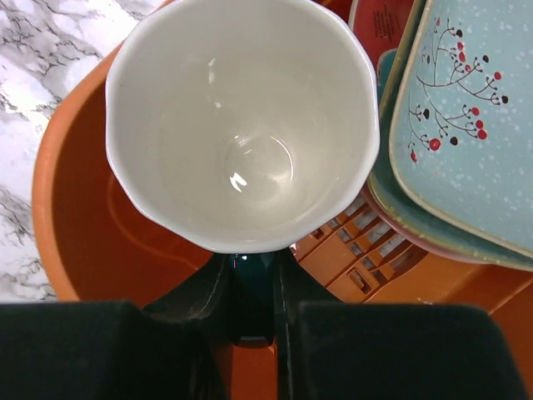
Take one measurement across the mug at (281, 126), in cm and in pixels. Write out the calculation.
Real size ≈ 8.0 cm
Edge pixels: (106, 126), (378, 126)
Size in the image = 378 − 106 = 272 px
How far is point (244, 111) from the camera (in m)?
0.129
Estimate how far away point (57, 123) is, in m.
0.120
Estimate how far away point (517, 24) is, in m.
0.163
